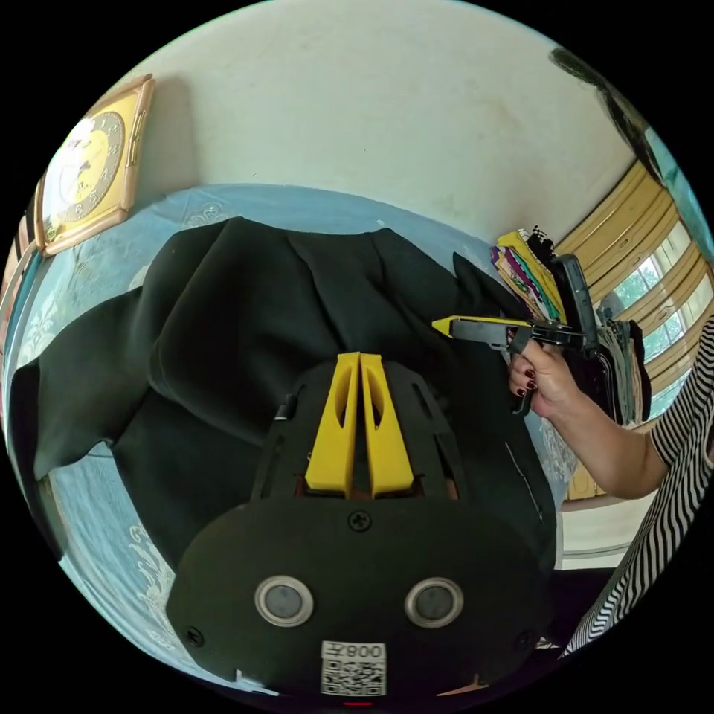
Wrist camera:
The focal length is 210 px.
Q1. For this image, is the spot at pixel <393, 322> less than 10 cm away from the camera? Return a boolean.
A1. false

Q2. Which object, the spot at pixel <488, 448> or the spot at pixel <424, 248>, has more distance to the camera?
A2. spot at pixel <424, 248>

Q3. How far is the spot at pixel <349, 175> from me, looking through this camera in centimeters?
A3. 42.7

Q4. What is the distance between the camera and the spot at pixel <485, 193> in centimeters?
A4. 53.9

Q5. Let me know the depth of the spot at pixel <521, 481>. Answer in centimeters.
A5. 25.0

Q6. I want to know how far the spot at pixel <244, 263> is from the camera. Answer in centimeters.
A6. 20.6

